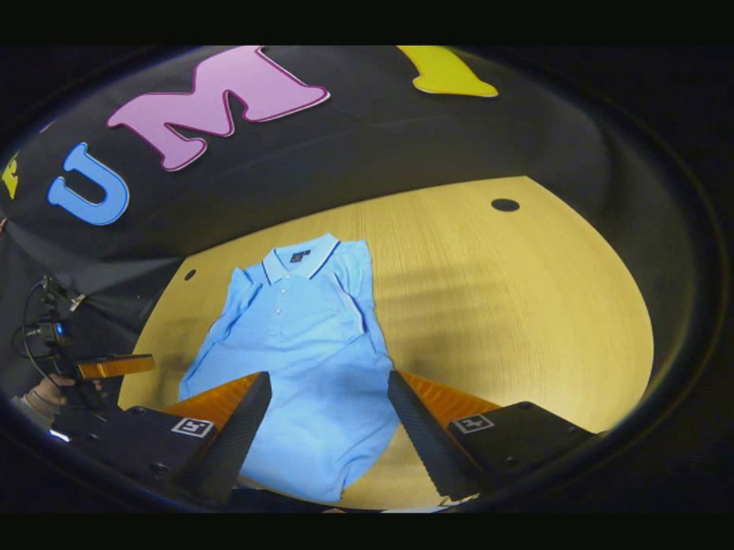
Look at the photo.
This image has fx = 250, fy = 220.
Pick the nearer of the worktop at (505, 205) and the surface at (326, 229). The worktop at (505, 205).
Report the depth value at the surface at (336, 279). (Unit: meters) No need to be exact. 0.40 m.
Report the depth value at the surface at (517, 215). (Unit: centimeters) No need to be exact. 39 cm.
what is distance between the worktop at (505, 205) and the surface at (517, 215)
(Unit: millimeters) 43 mm.
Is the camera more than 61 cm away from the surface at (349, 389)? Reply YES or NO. NO.
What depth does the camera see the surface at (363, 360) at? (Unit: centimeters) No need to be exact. 30 cm.
